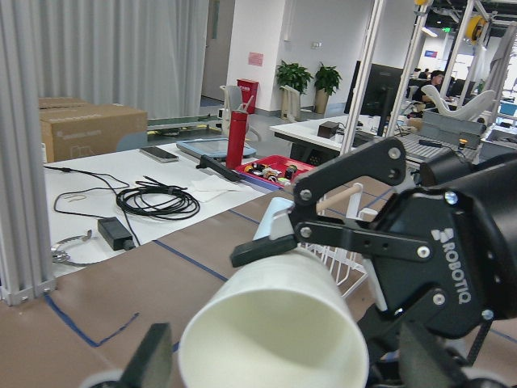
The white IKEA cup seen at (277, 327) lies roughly 4 cm from the fingertips.
